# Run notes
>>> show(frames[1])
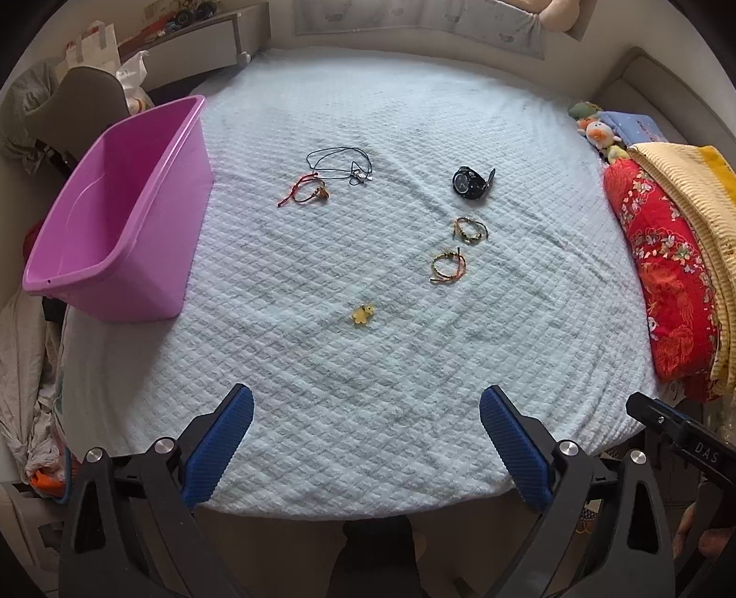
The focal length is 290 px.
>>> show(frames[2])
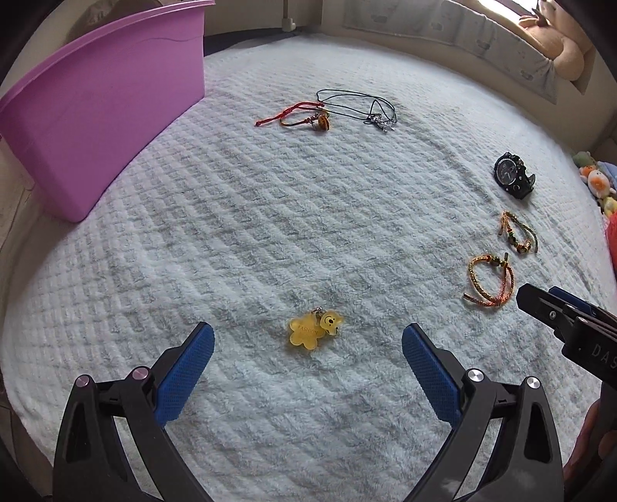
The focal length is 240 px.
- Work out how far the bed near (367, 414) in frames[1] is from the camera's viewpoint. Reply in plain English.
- Estimated at 324 millimeters.
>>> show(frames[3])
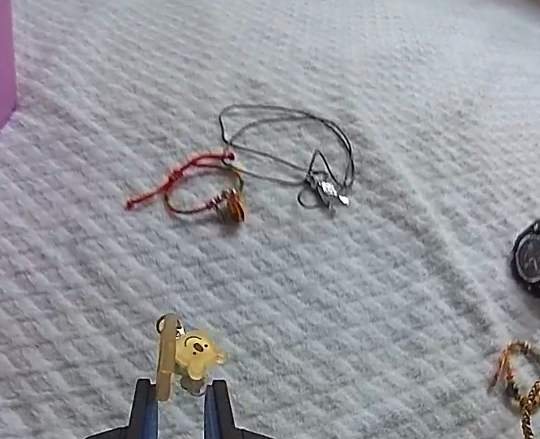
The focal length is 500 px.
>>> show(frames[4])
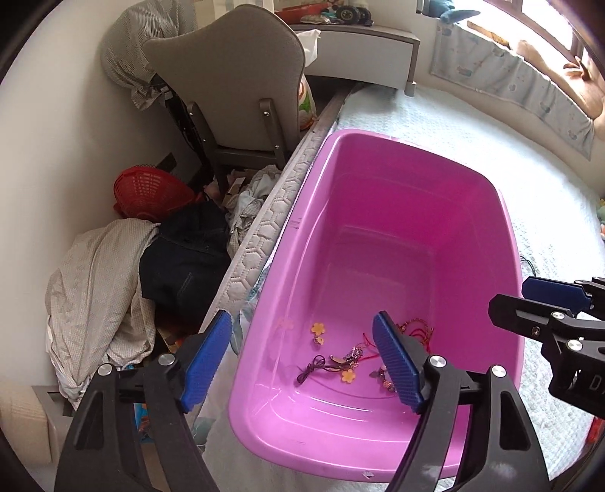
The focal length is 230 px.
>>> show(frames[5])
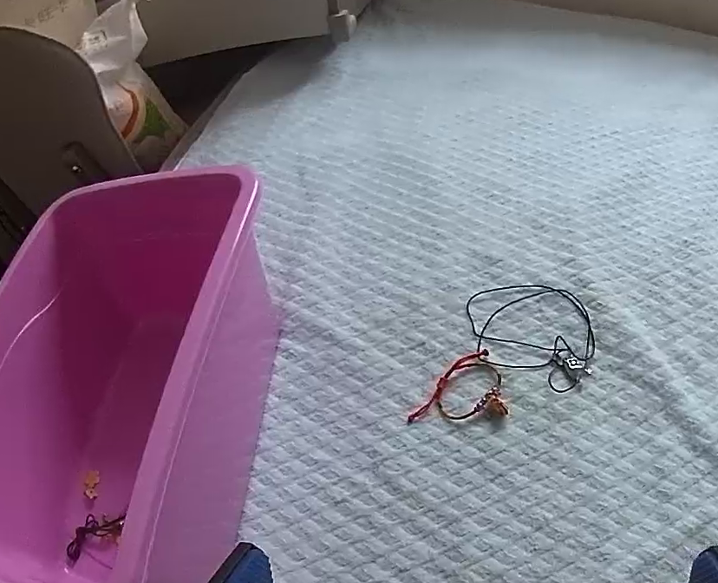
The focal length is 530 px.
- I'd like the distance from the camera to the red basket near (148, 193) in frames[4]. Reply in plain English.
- Close to 637 millimeters.
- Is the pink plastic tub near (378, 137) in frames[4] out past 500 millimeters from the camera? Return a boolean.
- false
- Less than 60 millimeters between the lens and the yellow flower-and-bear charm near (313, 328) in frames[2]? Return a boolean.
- false
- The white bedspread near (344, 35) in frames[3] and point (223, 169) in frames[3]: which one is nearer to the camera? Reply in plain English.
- Point (223, 169) in frames[3] is the nearer one.
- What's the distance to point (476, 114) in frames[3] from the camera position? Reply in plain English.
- The camera is 538 millimeters from point (476, 114) in frames[3].
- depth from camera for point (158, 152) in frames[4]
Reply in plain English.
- Its depth is about 880 millimeters.
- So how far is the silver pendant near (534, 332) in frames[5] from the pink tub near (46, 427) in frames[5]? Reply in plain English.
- roughly 491 millimeters
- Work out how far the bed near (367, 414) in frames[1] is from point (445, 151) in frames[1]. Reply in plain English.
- Estimated: 547 millimeters.
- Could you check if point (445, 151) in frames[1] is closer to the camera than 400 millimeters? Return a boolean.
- false
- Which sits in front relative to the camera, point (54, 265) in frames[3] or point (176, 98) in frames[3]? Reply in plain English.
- Point (54, 265) in frames[3] sits closer.
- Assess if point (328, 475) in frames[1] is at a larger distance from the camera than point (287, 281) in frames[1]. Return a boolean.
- false
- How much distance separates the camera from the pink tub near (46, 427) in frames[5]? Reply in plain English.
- It's roughly 449 millimeters from the lens.
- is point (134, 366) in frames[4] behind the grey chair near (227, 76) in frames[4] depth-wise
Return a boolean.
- true
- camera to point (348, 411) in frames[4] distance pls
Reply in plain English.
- 269 millimeters, roughly.
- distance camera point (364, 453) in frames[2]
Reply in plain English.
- That's 97 millimeters.
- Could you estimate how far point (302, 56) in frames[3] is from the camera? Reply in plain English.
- I'd say 539 millimeters.
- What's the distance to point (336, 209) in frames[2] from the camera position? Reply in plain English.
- 182 millimeters.
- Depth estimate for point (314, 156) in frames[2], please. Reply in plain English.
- 217 millimeters or so.
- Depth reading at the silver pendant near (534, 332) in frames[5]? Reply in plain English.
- Approximately 490 millimeters.
